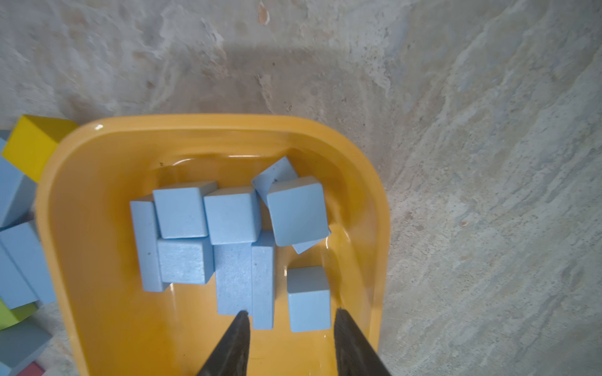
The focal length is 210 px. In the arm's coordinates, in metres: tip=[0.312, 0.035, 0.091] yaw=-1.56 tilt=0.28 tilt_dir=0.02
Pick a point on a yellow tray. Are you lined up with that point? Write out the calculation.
Yellow tray: pixel (136, 332)
Going straight down, the gripper lands at: (294, 247)
Offset right in the image ~ -0.113 m
Offset up in the image ~ -0.048 m
Image right, in the arm's axes = (cos(yaw), sin(yaw)) = (cos(-1.56), sin(-1.56)) = (0.011, -1.000)
Image up, in the arm's axes = (-sin(yaw), cos(yaw)) = (1.000, 0.011)
Move = offset right * image right + offset up * image up = -0.113 * (0.011, -1.000) + (-0.048) * (1.000, 0.011) = (-0.049, 0.112) m
Target = tip + move = (0.312, 0.035) + (-0.049, 0.112) = (0.263, 0.147) m
Distance to move = sqrt((-0.049)**2 + 0.112**2) = 0.122 m
Lined up (within 0.02 m)? 0.122 >= 0.02, so no
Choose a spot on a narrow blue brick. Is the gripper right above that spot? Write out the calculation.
Narrow blue brick: pixel (143, 205)
Going straight down, the gripper lands at: (294, 247)
Offset right in the image ~ -0.096 m
Offset up in the image ~ 0.038 m
Image right, in the arm's axes = (cos(yaw), sin(yaw)) = (cos(-1.56), sin(-1.56)) = (0.011, -1.000)
Image up, in the arm's axes = (-sin(yaw), cos(yaw)) = (1.000, 0.011)
Move = offset right * image right + offset up * image up = -0.096 * (0.011, -1.000) + 0.038 * (1.000, 0.011) = (0.037, 0.096) m
Target = tip + move = (0.312, 0.035) + (0.037, 0.096) = (0.349, 0.131) m
Distance to move = sqrt(0.037**2 + 0.096**2) = 0.103 m
Lined up (within 0.02 m)? 0.103 >= 0.02, so no
